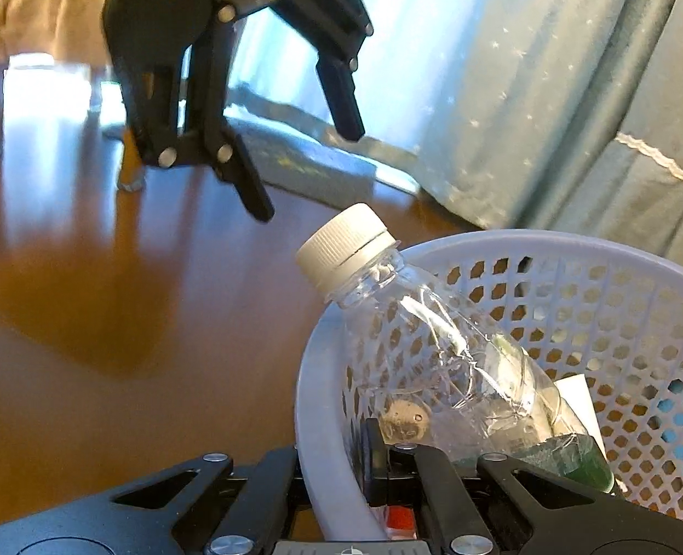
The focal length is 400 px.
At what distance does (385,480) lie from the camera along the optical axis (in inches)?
2.42

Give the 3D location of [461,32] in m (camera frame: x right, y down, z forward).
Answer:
(0.349, -0.714, 0.669)

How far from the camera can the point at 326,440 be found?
6.9 centimetres

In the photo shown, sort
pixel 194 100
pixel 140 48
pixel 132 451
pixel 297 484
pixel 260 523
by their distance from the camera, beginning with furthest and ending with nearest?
1. pixel 132 451
2. pixel 194 100
3. pixel 140 48
4. pixel 297 484
5. pixel 260 523

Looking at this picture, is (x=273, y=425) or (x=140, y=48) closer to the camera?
(x=140, y=48)

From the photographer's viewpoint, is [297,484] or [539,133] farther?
[539,133]

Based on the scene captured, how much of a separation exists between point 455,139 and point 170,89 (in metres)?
0.890

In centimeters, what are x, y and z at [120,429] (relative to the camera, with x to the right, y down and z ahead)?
(-20.9, 14.2, 21.9)

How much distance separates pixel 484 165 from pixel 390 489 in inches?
37.60

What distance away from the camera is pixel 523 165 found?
0.737 metres

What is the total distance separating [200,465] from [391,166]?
3.469 feet

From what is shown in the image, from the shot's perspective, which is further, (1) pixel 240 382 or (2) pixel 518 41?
(2) pixel 518 41

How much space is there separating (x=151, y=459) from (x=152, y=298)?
0.204 m

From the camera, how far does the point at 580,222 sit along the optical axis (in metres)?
0.589

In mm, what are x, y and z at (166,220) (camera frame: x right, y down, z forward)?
(-297, -99, 474)

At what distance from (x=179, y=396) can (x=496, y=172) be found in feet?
3.033

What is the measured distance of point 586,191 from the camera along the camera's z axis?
0.566 m

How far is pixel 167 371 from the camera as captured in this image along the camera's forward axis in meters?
0.288

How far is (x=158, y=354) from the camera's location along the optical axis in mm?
297

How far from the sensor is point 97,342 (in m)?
0.272

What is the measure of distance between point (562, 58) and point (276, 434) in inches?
39.88

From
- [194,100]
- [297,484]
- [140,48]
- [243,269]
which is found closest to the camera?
[297,484]

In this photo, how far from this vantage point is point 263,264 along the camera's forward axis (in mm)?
475
